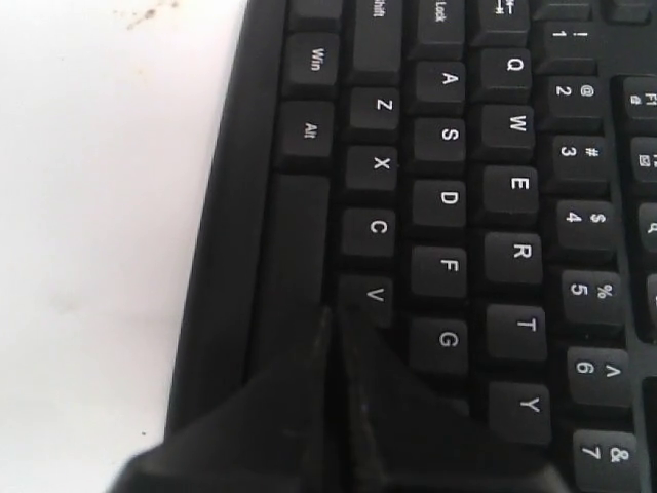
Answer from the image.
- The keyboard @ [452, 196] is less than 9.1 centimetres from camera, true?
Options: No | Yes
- No
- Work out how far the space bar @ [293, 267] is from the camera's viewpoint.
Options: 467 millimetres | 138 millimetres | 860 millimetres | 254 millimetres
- 138 millimetres
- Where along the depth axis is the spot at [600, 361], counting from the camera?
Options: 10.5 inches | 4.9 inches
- 4.9 inches
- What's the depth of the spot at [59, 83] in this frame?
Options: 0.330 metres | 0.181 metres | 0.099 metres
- 0.181 metres
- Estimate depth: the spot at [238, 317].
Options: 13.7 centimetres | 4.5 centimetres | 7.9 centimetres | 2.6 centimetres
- 13.7 centimetres
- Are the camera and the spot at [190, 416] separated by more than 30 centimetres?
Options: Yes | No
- No
